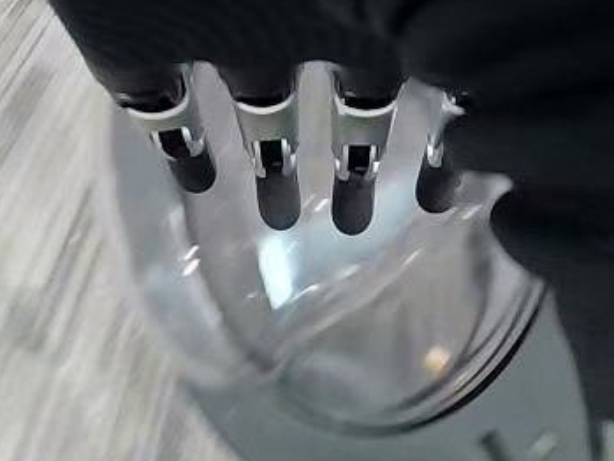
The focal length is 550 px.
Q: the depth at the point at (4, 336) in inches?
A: 23.8 inches
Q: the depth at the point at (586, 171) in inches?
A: 2.5 inches
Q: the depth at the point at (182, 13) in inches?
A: 3.2 inches
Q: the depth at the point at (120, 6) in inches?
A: 3.3 inches
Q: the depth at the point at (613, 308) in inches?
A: 2.8 inches
